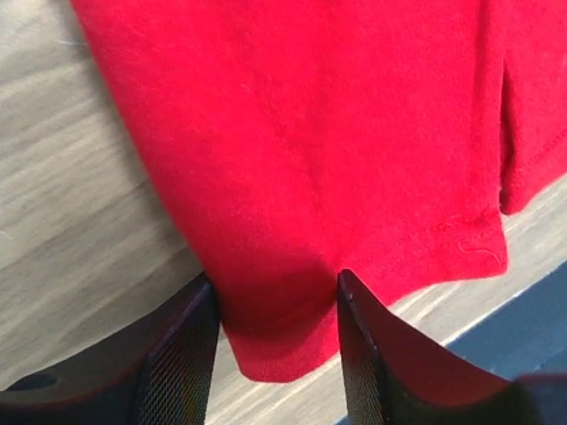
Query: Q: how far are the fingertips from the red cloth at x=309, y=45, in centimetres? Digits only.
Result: 6.2
